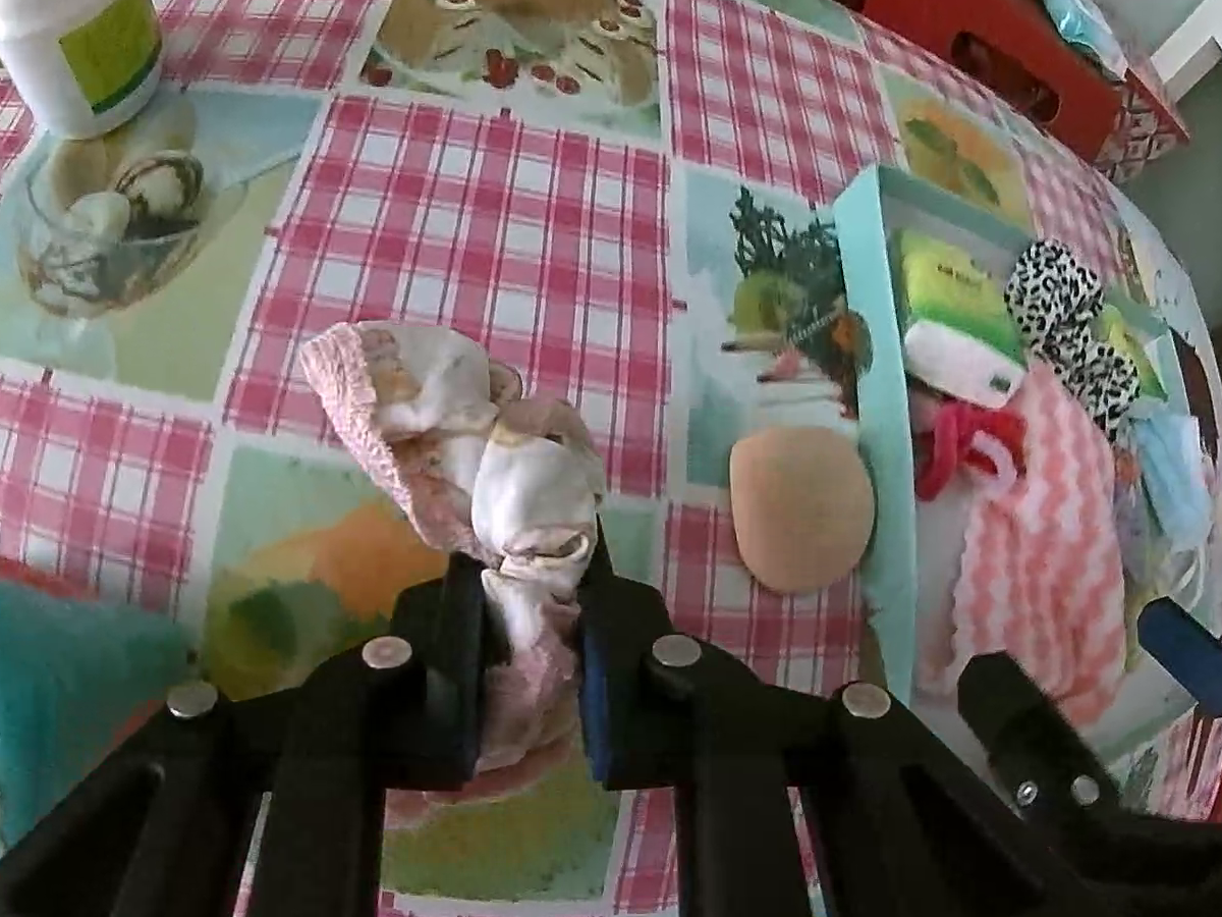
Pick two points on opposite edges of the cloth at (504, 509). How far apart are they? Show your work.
True size ≈ 3.1 cm
Edge pixels: (428, 543), (601, 467)
Size in pixels = √((601 - 428)² + (543 - 467)²) = 189 px
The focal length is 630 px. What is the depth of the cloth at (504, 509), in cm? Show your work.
Distance = focal length × true size / size in pixels = 630 × 3.1 / 189 = 10.3 cm
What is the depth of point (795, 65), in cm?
25.4
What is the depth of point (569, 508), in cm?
9.5
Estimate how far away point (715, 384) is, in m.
0.184
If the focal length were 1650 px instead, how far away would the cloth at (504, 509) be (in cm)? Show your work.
Distance = focal length × true size / size in pixels = 1650 × 3.1 / 189 = 27.1 cm
